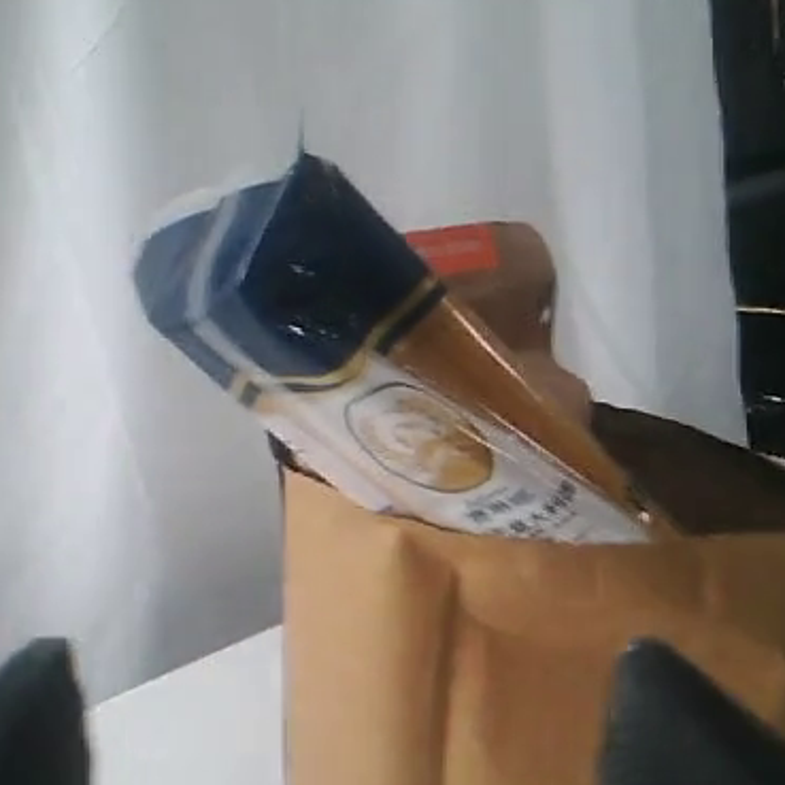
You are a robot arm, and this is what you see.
Query: Confirm or deny: the packet near (288, 290) is wider than 0.03 m.
A) Yes
B) No
Result: A)
Query: I need the length of the packet near (288, 290).
A) 0.08 m
B) 0.12 m
Result: B)
Query: Pick the farther one: the bag near (449, 656) or the packet near (288, 290).
A) the packet
B) the bag
Result: B)
Query: dist the bag near (449, 656) to the packet near (288, 290)?
A) 0.07 m
B) 0.12 m
Result: B)
